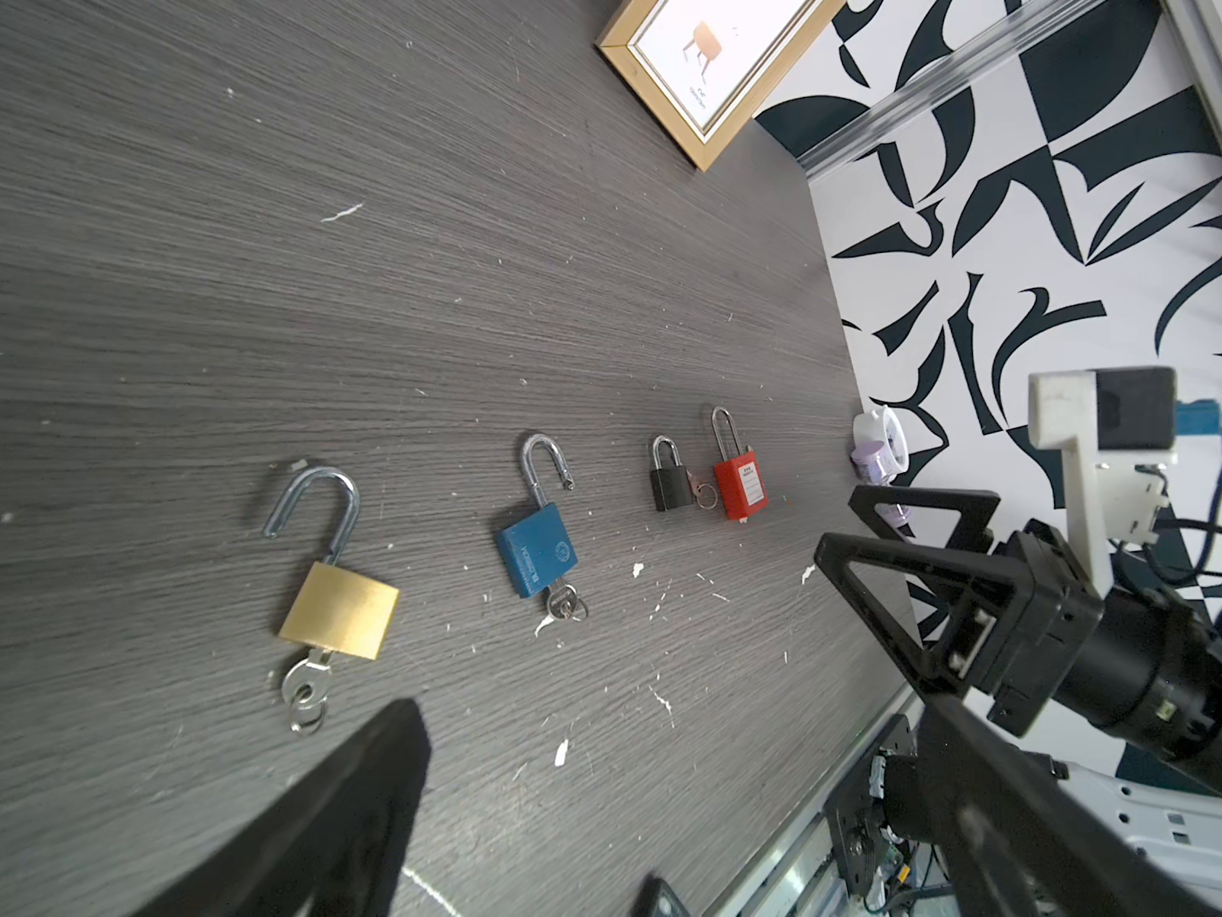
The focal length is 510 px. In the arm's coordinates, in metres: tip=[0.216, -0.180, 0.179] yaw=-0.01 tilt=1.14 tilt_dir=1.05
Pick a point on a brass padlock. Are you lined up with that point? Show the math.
Brass padlock: at (341, 613)
Going straight down, the gripper lands at: (338, 721)
Offset right in the picture ≈ -0.011 m
Offset up in the picture ≈ 0.035 m
Picture right, in the arm's axes = (cos(yaw), sin(yaw)) = (cos(-0.01), sin(-0.01)) = (1.000, -0.010)
Picture up, in the arm's axes = (-sin(yaw), cos(yaw)) = (0.010, 1.000)
Move = offset right · picture right + offset up · picture up = -0.011 · (1.000, -0.010) + 0.035 · (0.010, 1.000) = (-0.011, 0.035) m
Goal = tip + move = (0.216, -0.180) + (-0.011, 0.035) = (0.205, -0.145) m
Length of the move = √((-0.011)² + 0.035²) = 0.037 m
Lined up (within 0.02 m)? 0.037 ≥ 0.02, so no
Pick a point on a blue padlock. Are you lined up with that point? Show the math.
Blue padlock: at (535, 545)
Going straight down, the gripper lands at: (338, 721)
Offset right in the picture ≈ 0.068 m
Offset up in the picture ≈ 0.074 m
Picture right, in the arm's axes = (cos(yaw), sin(yaw)) = (cos(-0.01), sin(-0.01)) = (1.000, -0.010)
Picture up, in the arm's axes = (-sin(yaw), cos(yaw)) = (0.010, 1.000)
Move = offset right · picture right + offset up · picture up = 0.068 · (1.000, -0.010) + 0.074 · (0.010, 1.000) = (0.069, 0.073) m
Goal = tip + move = (0.216, -0.180) + (0.069, 0.073) = (0.285, -0.107) m
Length of the move = √(0.069² + 0.073²) = 0.100 m
Lined up (within 0.02 m)? 0.100 ≥ 0.02, so no
